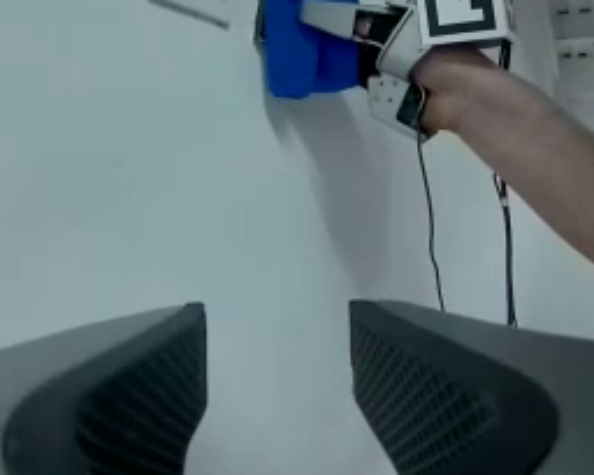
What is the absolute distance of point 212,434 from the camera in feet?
1.331

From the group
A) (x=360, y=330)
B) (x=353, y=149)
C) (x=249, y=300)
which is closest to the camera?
(x=360, y=330)

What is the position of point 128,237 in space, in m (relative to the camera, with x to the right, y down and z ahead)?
(-0.140, 0.005, 0.280)

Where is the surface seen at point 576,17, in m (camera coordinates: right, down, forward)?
(2.476, -1.692, 2.168)

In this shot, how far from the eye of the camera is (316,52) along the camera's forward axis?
1.005 feet

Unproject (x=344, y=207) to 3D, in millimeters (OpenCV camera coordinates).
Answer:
(65, -40, 482)

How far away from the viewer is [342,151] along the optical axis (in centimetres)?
45.4

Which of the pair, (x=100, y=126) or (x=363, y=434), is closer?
(x=100, y=126)

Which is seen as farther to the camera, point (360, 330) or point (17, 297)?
point (17, 297)

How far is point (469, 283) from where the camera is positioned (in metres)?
0.955

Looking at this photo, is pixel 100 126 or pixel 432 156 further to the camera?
pixel 432 156

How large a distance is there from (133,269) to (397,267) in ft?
1.545

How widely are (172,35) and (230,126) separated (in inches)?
4.06

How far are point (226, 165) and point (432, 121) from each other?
0.195 meters

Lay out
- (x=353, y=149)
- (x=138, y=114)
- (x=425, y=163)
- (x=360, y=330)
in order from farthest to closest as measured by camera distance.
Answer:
(x=425, y=163), (x=353, y=149), (x=138, y=114), (x=360, y=330)

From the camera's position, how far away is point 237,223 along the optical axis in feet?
1.177

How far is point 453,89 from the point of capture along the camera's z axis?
250mm

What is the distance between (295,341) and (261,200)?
205 millimetres

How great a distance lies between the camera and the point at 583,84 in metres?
2.440

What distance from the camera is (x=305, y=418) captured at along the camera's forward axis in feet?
1.747

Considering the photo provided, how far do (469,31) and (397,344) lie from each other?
0.791ft

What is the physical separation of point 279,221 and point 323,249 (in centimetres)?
9.3

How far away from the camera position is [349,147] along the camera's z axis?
46.4cm
